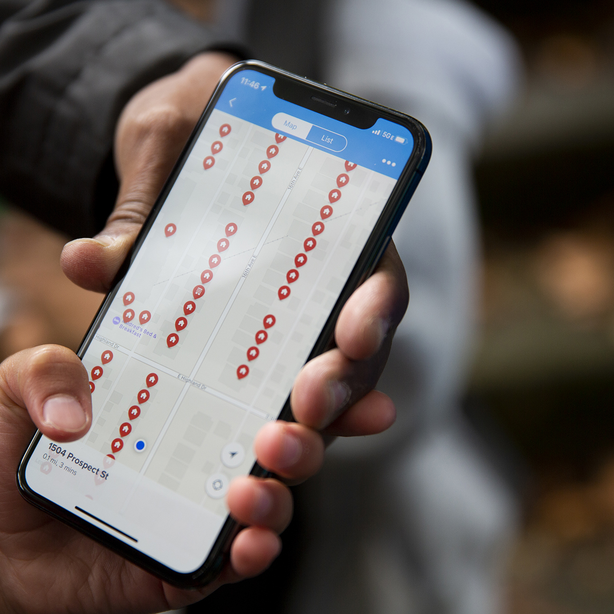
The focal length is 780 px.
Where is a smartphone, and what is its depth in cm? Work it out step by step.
Pixel: (224, 312)
Endpoints: (102, 541), (338, 91)
Size in pixels = √((338 − 102)² + (541 − 91)²) = 508 px
Real size ≈ 14.0 cm
Depth = focal length × real size / size in pixels = 780 × 14.0 / 508 = 21.5 cm
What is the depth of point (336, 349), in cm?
20.6
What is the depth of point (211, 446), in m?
0.210
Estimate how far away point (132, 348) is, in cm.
22.0
